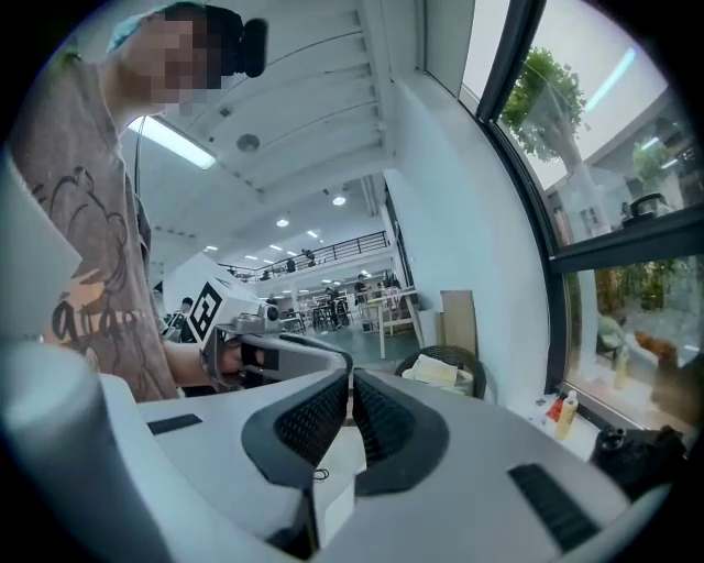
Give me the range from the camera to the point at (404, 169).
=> 157.8 centimetres
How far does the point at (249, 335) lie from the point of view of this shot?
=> 14.9 centimetres
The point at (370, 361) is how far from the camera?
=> 203.6 centimetres
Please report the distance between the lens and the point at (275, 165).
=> 164.9 centimetres
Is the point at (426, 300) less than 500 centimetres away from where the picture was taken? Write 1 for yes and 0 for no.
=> 1
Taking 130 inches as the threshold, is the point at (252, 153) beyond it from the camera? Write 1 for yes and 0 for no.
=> 0
